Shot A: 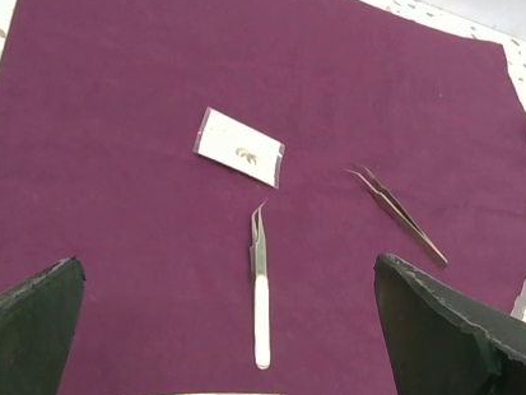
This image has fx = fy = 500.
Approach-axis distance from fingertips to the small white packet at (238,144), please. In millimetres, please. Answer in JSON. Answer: {"result_mm": 205}
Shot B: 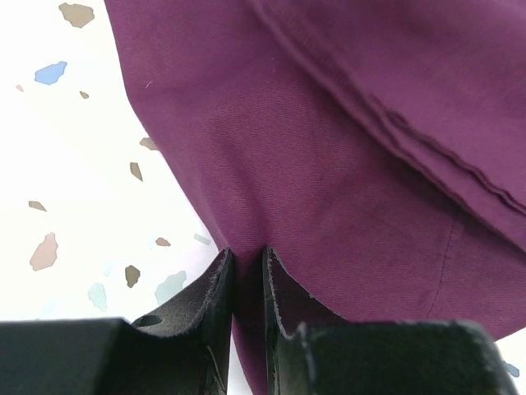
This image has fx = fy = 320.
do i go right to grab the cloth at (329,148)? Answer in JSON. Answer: {"result": true}
